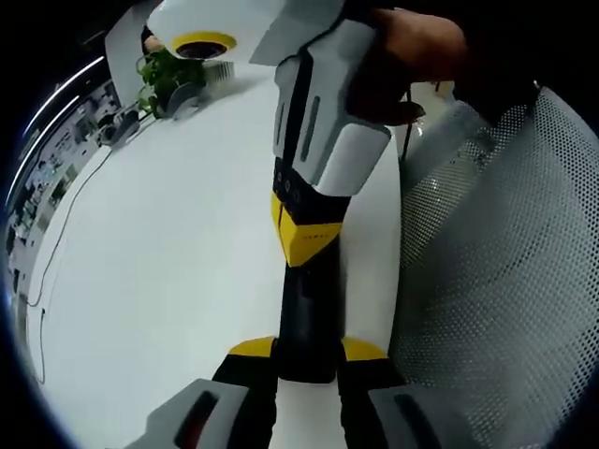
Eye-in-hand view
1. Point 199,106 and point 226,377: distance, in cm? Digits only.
58
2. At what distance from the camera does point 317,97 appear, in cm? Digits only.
6
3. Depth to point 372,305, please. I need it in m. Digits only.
0.13
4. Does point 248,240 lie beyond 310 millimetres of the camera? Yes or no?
no
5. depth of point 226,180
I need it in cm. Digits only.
21
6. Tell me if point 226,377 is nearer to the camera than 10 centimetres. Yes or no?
yes
